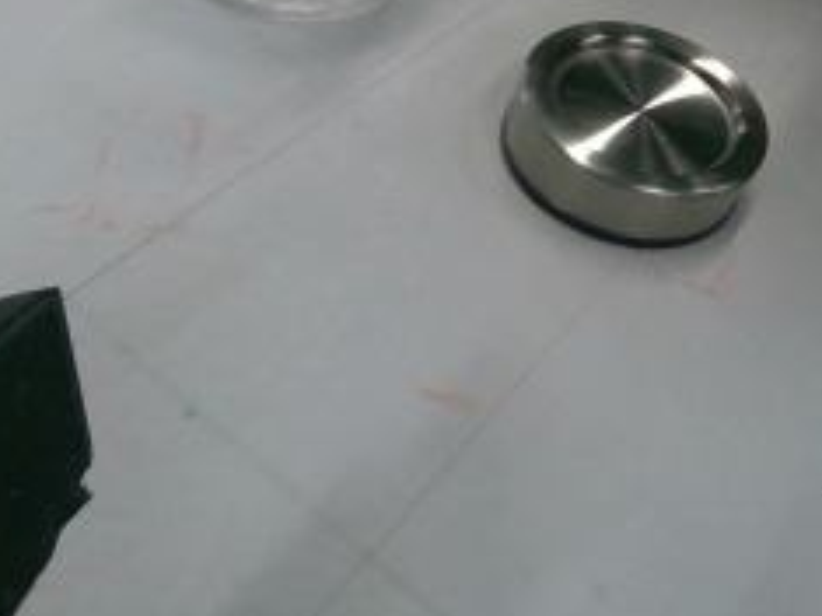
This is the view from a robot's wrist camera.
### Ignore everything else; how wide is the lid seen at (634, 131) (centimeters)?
6.9 centimeters

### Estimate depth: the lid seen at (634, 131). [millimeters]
212 millimeters

